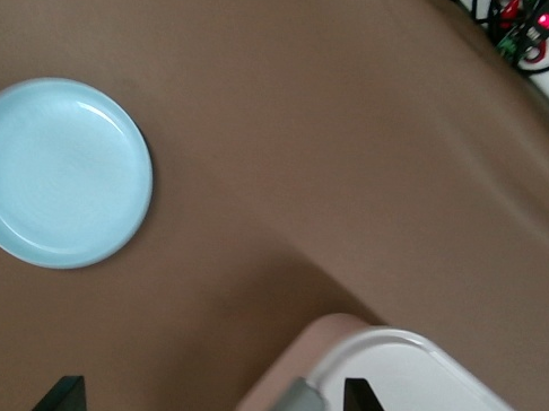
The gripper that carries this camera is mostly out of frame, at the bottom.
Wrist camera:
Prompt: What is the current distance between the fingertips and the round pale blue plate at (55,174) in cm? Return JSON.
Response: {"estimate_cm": 35.9}

